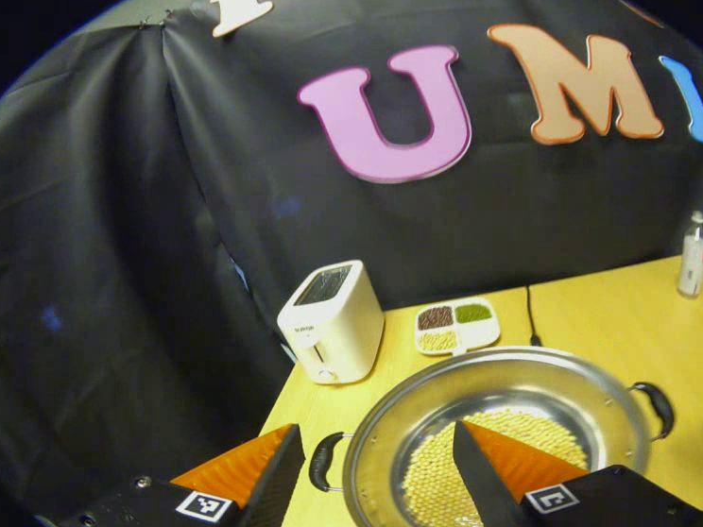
The steel pot at x=523, y=391 has a depth from the camera of 276 mm.
The white toaster at x=333, y=321 has a depth from the camera of 438 mm.
The spot at pixel x=329, y=487 has a depth from the camera of 281 mm.
The spot at pixel x=213, y=187 has a depth from the camera of 621 mm.
